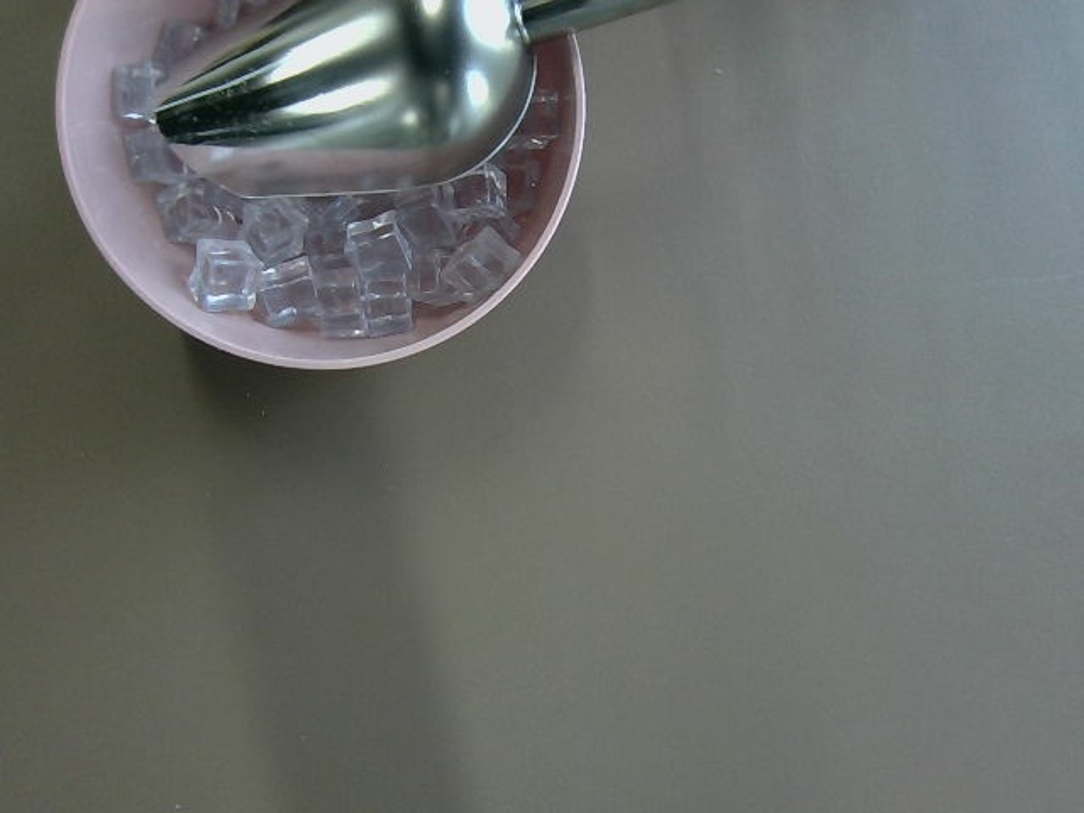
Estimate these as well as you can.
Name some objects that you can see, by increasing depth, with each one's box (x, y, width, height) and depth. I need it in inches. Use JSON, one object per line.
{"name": "pink bowl", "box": [56, 0, 528, 369], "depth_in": 12.3}
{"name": "clear ice cube", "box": [112, 61, 52, 61], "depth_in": 12.4}
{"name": "clear ice cube", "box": [188, 239, 75, 73], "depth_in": 12.8}
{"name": "clear ice cube", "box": [124, 127, 71, 58], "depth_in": 12.8}
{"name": "clear ice cube", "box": [440, 227, 82, 74], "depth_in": 12.9}
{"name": "clear ice cube", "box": [510, 90, 51, 59], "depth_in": 13.0}
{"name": "clear ice cube", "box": [442, 163, 66, 61], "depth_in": 13.0}
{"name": "clear ice cube", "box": [151, 19, 57, 56], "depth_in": 13.0}
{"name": "clear ice cube", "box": [241, 198, 67, 66], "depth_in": 13.0}
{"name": "clear ice cube", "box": [396, 190, 63, 62], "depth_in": 13.0}
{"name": "clear ice cube", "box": [205, 181, 42, 41], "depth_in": 13.1}
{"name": "clear ice cube", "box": [156, 180, 83, 64], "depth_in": 13.1}
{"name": "clear ice cube", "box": [346, 212, 64, 69], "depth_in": 13.2}
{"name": "clear ice cube", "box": [406, 249, 56, 58], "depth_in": 13.4}
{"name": "clear ice cube", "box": [252, 257, 66, 72], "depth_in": 13.4}
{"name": "clear ice cube", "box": [496, 149, 46, 68], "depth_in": 13.4}
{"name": "clear ice cube", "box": [312, 266, 56, 73], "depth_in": 13.5}
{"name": "clear ice cube", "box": [362, 279, 51, 58], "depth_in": 13.6}

